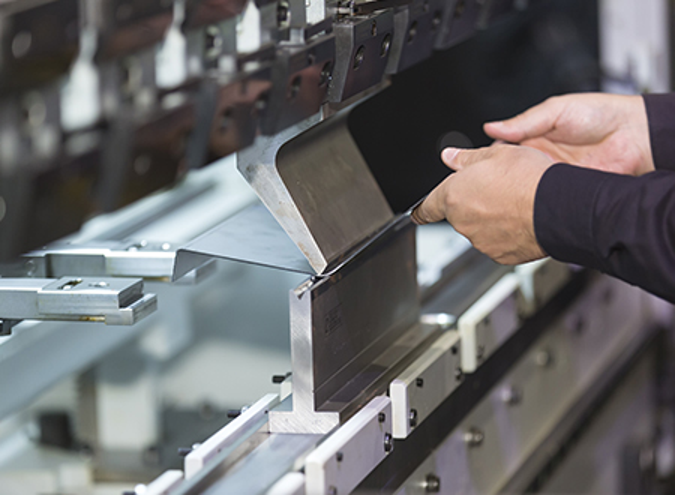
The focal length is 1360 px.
range to the metal clamp plate at 425,384	97.9 centimetres.
the metal bracket at 105,261 depth (from camera)	102.5 centimetres.
